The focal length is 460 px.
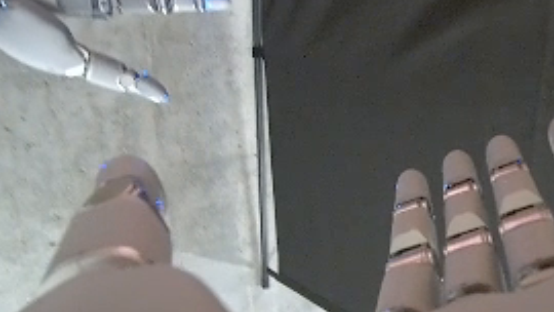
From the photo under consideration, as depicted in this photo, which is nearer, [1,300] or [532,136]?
[532,136]

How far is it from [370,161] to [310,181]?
212 mm

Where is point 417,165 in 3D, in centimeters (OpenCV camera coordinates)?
(26.2, 1.5, 81.5)

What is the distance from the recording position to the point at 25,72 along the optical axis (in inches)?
37.02

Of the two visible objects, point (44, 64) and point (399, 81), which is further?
point (399, 81)

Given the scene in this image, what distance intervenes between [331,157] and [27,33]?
677 millimetres

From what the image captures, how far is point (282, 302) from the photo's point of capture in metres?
1.429

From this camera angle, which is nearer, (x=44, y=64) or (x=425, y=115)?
(x=44, y=64)

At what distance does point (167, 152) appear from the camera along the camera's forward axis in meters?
1.115

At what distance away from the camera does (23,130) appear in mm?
952

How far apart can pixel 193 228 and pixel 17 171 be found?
0.372 metres

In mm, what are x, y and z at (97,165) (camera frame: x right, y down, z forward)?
(-334, 23, 1036)

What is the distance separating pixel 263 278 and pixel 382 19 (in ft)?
2.640

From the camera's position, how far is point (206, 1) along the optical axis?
1.529 feet

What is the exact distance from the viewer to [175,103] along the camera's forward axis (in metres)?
1.104

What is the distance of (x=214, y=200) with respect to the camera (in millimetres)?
1216

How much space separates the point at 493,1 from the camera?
641mm

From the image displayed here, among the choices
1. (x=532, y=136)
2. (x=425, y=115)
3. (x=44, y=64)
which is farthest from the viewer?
(x=425, y=115)

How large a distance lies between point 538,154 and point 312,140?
1.757ft

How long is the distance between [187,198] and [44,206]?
0.917ft

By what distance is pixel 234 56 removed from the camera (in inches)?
45.43

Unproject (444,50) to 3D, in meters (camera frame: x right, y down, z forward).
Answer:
(0.277, -0.162, 0.725)

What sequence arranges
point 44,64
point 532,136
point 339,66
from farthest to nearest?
1. point 339,66
2. point 532,136
3. point 44,64
